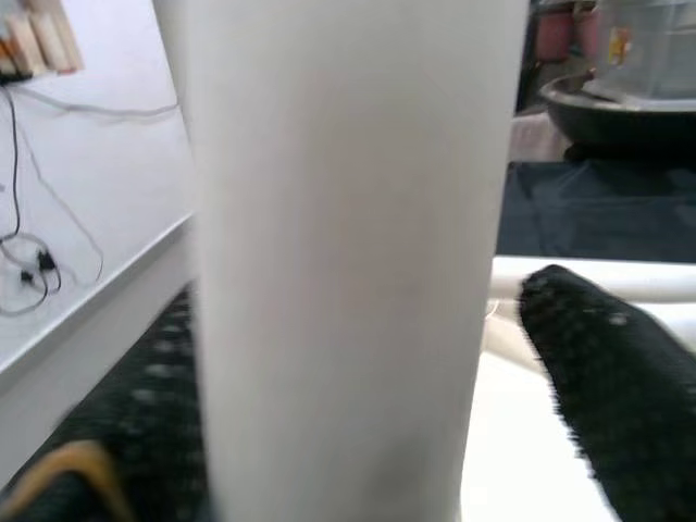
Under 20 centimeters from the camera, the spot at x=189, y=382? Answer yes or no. yes
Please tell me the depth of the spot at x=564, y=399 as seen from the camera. about 8.0 centimeters
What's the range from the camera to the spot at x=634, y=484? about 6.4 centimeters
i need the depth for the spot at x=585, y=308 about 7.8 centimeters
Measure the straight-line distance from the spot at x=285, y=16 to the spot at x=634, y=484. about 8.1 centimeters
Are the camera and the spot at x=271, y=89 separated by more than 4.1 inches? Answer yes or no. no
